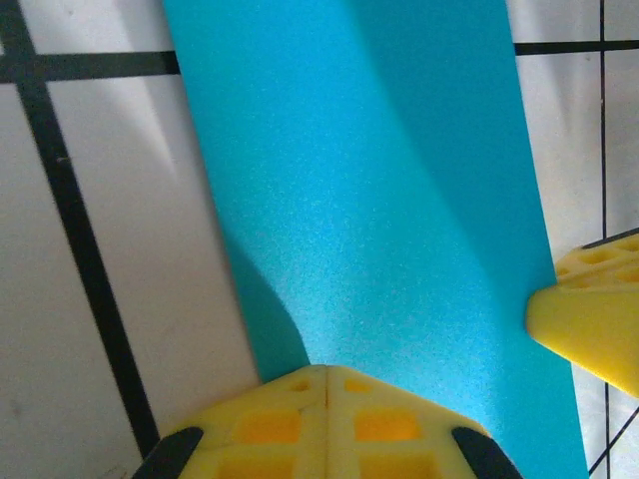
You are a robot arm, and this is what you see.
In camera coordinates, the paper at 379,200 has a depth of 100 mm.
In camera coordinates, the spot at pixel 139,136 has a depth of 68 mm.
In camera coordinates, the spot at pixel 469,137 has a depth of 117 mm.
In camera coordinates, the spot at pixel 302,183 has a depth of 87 mm.
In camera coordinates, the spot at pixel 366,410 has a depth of 71 mm.
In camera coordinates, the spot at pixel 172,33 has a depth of 69 mm.
